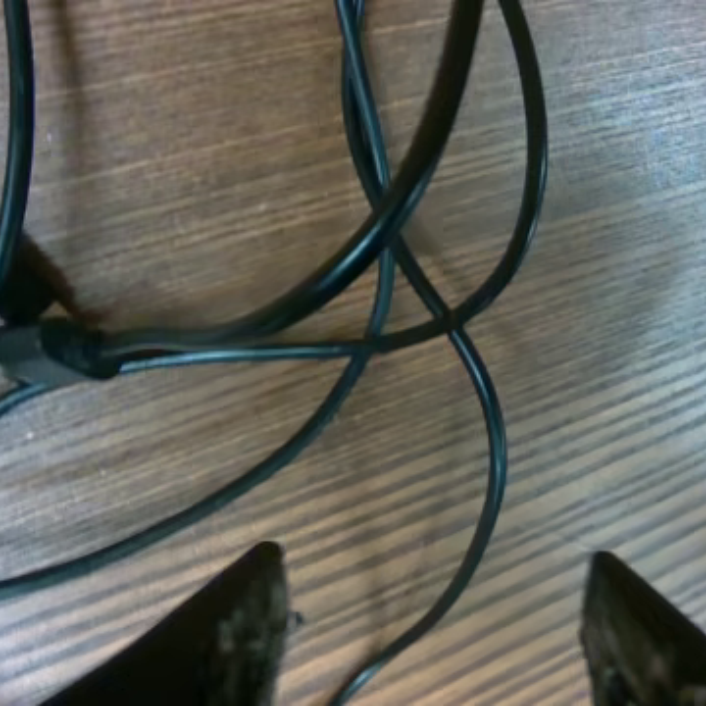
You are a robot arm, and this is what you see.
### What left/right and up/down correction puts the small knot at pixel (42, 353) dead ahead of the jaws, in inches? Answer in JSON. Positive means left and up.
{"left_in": 2.7, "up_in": 0.9}

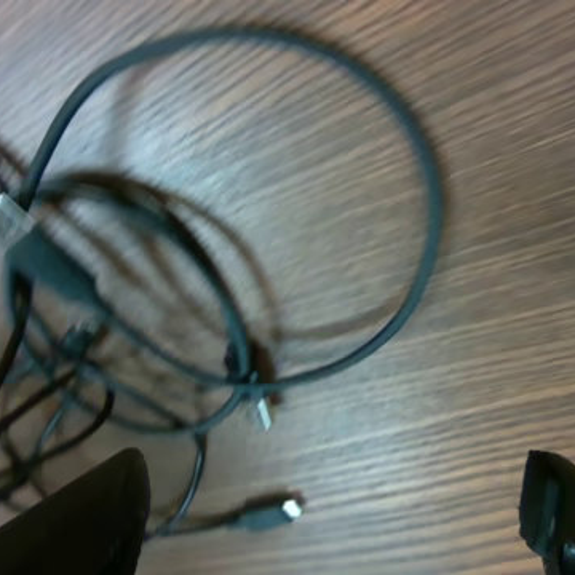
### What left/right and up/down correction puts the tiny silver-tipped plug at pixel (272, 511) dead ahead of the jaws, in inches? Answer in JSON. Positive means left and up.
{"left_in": 1.2, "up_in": -4.4}

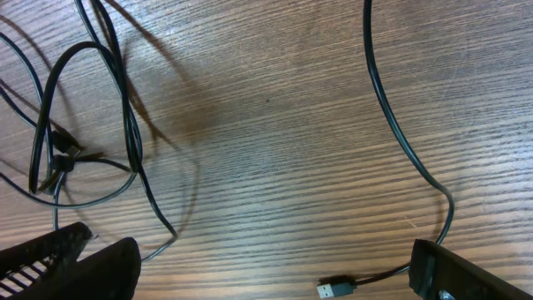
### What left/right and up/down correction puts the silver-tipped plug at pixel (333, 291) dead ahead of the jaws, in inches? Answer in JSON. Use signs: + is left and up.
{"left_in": -1.8, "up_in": -5.8}

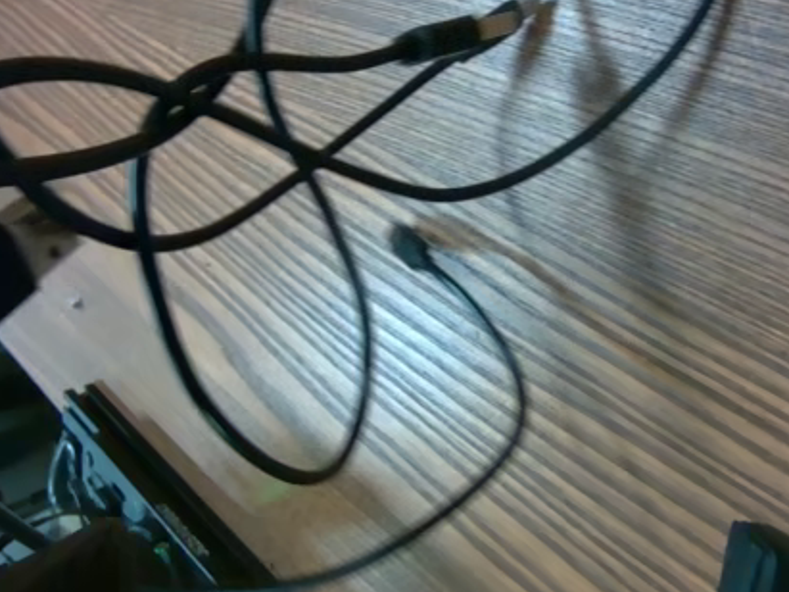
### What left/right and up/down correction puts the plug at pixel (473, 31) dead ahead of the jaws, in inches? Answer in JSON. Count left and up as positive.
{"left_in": -0.4, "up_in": 2.9}

